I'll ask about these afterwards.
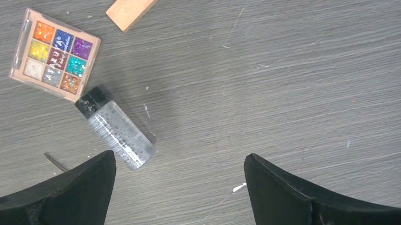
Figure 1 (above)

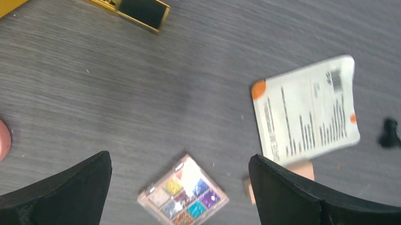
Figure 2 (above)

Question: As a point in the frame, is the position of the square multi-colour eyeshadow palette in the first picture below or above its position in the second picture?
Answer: Above

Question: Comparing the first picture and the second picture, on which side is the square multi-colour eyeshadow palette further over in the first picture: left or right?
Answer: Left

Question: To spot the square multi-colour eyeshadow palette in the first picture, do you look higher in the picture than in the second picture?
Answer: Yes

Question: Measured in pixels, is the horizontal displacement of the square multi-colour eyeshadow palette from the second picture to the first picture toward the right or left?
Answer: Left

